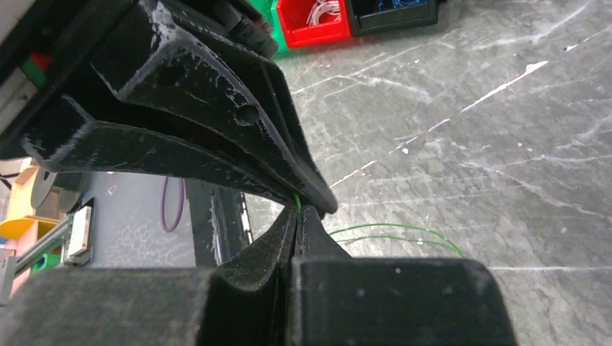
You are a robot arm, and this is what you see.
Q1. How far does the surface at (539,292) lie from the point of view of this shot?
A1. 11.6 inches

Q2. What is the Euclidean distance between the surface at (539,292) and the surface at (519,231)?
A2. 2.2 inches

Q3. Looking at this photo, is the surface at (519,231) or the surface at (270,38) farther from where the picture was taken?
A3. the surface at (519,231)

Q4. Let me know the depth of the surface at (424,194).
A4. 15.0 inches

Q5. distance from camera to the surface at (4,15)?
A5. 3.1 inches

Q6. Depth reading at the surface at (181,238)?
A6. 23.3 inches

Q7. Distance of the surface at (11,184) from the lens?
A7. 93.2 inches

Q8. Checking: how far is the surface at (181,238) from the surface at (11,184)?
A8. 100.9 inches

